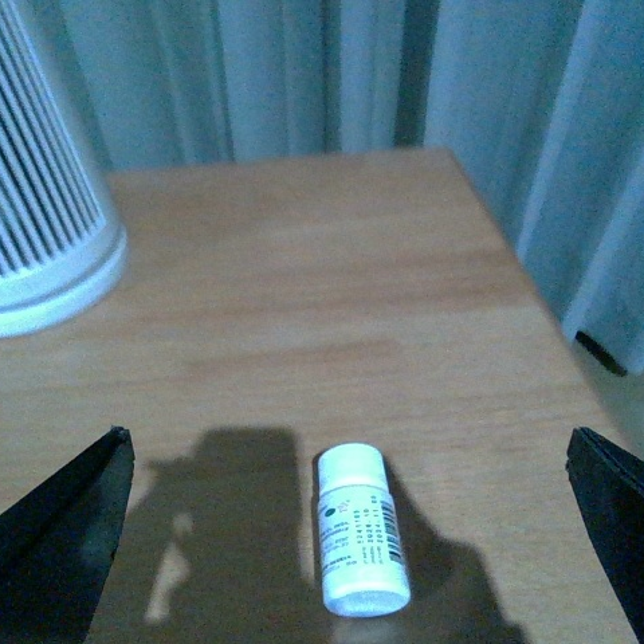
> The bottle: how do the jaws need to move on all three axes to get there?
a) right 10 millimeters, down 81 millimeters, forward 41 millimeters
b) right 10 millimeters, up 81 millimeters, forward 41 millimeters
a
